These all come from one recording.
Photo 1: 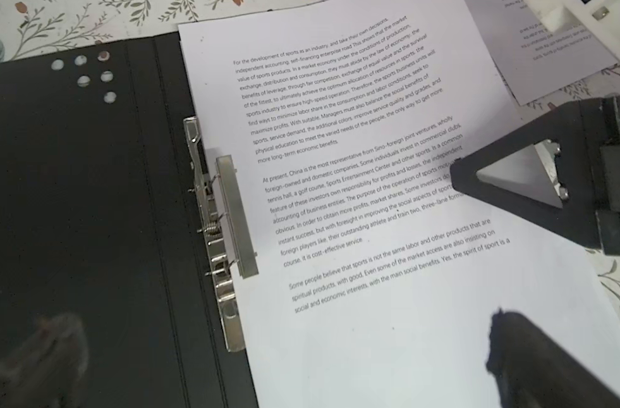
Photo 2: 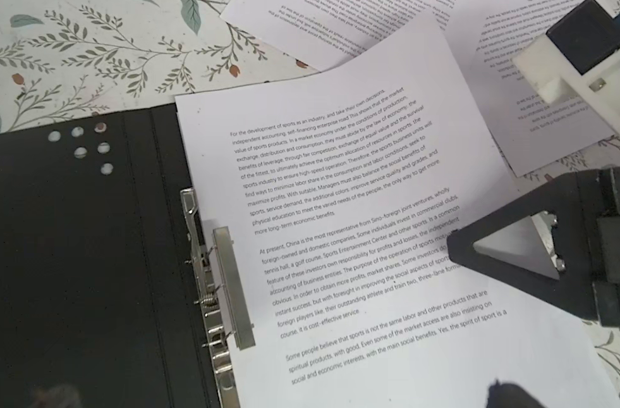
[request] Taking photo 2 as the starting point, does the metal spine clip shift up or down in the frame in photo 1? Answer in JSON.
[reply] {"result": "up"}
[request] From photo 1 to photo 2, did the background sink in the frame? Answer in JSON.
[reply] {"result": "yes"}
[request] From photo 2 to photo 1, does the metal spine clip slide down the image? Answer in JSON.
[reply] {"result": "no"}
